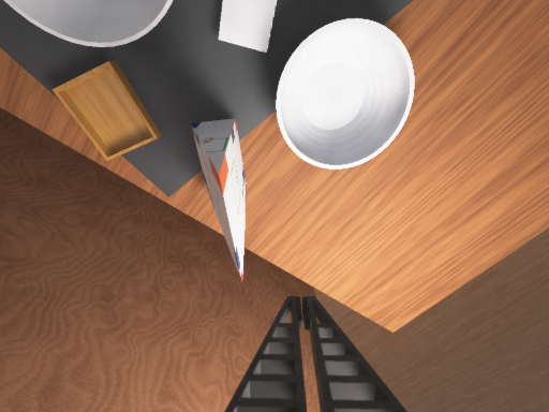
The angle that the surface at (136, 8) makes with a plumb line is 42°.
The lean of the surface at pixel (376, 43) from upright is 28°.
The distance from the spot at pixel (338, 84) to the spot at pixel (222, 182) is 0.182 m.
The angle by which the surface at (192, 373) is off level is 90°.
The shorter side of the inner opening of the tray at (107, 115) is 0.053 m.
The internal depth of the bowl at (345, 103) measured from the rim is 0.039 m.
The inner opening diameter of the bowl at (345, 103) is 0.115 m.
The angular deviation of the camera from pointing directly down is 30°.
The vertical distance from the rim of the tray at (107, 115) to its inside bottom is 0.011 m.
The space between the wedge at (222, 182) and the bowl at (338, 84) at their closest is 0.040 m.
